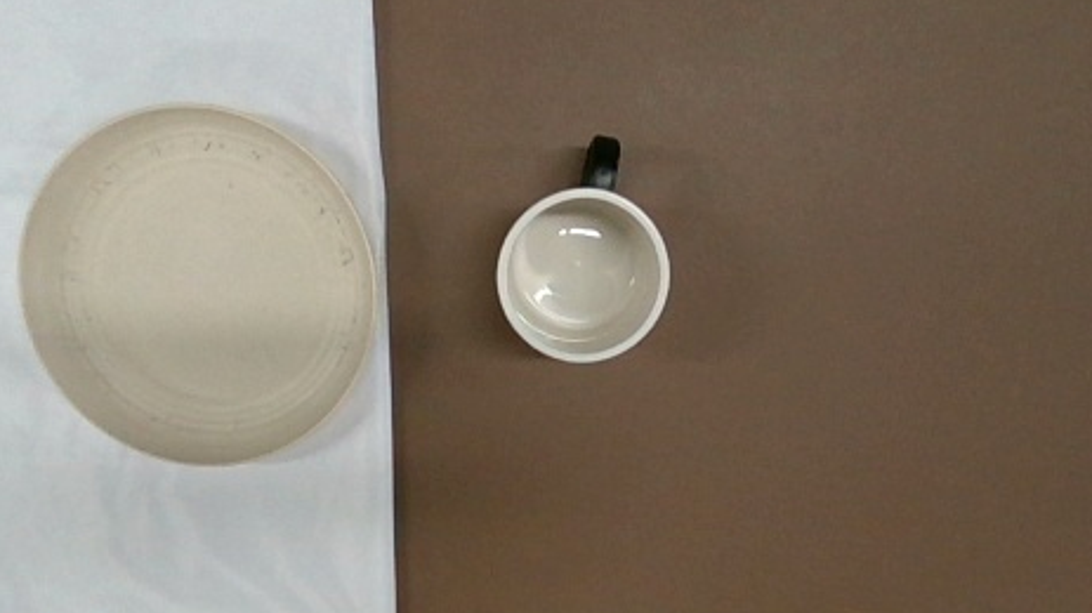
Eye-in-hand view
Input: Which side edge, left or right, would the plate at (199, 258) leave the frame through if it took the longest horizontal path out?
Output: right
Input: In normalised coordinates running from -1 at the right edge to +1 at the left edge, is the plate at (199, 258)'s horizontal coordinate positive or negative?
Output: positive
